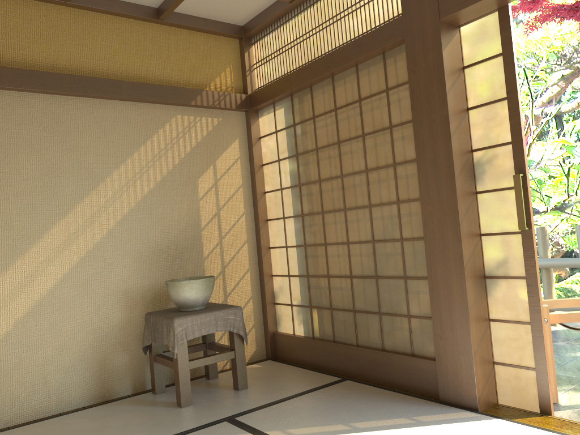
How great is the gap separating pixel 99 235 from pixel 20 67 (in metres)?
1.28

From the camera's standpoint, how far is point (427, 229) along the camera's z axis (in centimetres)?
302

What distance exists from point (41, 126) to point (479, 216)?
2.99m

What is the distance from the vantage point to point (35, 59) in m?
3.54

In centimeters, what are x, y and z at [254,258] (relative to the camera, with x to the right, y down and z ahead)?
(-32, 37, 450)

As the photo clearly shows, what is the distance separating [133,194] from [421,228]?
2.17 metres

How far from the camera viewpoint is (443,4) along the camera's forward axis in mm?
2863

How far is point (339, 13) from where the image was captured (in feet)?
12.0

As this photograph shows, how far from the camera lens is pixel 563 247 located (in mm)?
7902

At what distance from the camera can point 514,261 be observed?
9.22 ft

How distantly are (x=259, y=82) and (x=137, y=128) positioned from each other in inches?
47.5

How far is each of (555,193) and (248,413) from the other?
679 cm

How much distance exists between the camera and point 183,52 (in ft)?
13.9

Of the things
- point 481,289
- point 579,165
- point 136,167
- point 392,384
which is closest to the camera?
point 481,289

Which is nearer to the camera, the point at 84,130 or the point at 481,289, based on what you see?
the point at 481,289

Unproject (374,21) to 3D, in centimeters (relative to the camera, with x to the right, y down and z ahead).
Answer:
(57, -133, 339)

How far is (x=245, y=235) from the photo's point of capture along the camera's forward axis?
4464mm

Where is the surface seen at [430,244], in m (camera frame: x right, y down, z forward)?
(0.84, 0.16, 3.01)

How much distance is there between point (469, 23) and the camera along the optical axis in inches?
116

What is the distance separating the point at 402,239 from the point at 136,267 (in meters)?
2.01

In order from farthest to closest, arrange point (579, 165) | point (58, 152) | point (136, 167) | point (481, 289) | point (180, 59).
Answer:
1. point (579, 165)
2. point (180, 59)
3. point (136, 167)
4. point (58, 152)
5. point (481, 289)

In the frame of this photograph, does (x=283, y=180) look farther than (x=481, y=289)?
Yes
